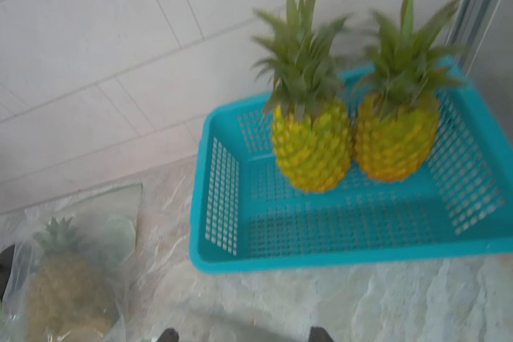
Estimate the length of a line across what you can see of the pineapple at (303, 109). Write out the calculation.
True span ≈ 22.9 cm
Endpoints: (298, 1), (307, 192)
Span in pixels = √((307 − 298)² + (192 − 1)²) = 191 px
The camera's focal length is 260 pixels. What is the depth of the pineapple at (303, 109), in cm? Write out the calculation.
Distance = focal length × true span ÷ span in pixels = 260 × 22.9 ÷ 191 = 31.2 cm
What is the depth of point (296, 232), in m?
0.409
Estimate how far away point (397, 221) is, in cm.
36.9
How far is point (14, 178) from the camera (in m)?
0.583
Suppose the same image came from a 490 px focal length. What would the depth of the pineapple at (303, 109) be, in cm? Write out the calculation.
Distance = focal length × true span ÷ span in pixels = 490 × 22.9 ÷ 191 = 58.7 cm
